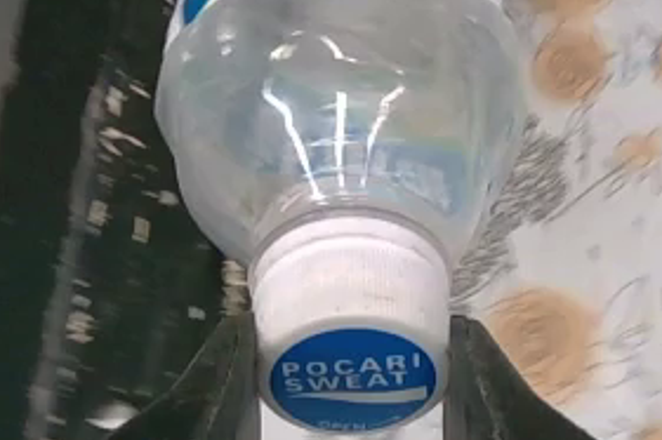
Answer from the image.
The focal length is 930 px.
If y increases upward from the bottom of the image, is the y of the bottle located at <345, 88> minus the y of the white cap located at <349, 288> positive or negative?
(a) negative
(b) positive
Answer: (b) positive
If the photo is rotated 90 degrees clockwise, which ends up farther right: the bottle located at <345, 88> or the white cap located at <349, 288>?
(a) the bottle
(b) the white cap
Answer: (a) the bottle
